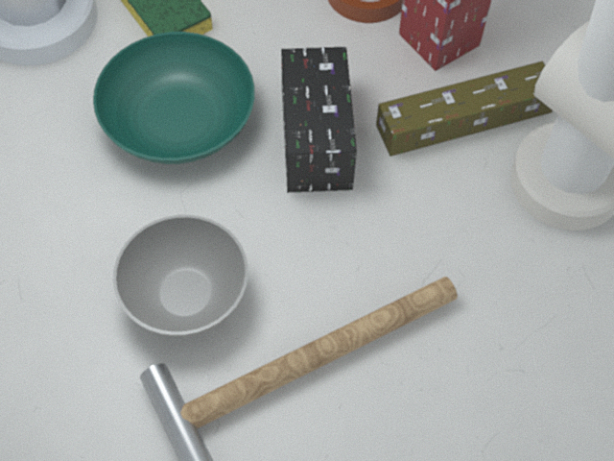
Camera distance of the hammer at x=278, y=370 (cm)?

86.8

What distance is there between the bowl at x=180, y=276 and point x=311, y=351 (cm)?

15.7

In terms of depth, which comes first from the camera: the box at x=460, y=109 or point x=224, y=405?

point x=224, y=405

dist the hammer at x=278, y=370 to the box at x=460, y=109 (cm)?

34.1

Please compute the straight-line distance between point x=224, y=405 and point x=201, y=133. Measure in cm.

31.3

